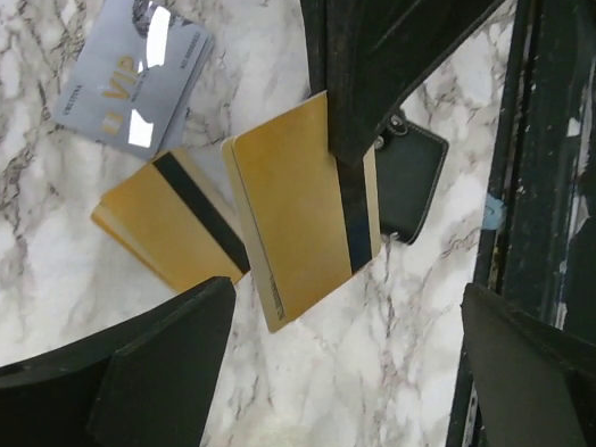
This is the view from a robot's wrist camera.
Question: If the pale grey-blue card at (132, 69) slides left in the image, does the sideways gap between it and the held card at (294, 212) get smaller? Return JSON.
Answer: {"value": "no"}

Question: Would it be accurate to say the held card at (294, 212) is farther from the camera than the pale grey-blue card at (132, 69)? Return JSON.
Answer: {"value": "no"}

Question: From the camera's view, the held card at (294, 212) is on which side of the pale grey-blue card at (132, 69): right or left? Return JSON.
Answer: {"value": "right"}

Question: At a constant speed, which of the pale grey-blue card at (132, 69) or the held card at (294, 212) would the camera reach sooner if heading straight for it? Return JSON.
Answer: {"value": "the held card"}

